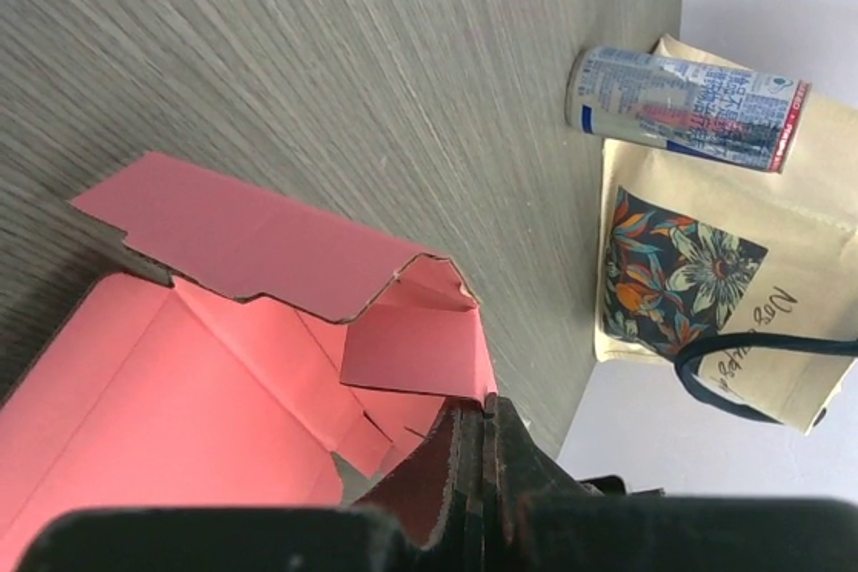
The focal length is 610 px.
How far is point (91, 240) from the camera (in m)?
0.133
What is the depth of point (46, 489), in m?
0.130
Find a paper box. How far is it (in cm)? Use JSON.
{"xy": [309, 335], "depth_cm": 19.3}
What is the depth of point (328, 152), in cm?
19.4
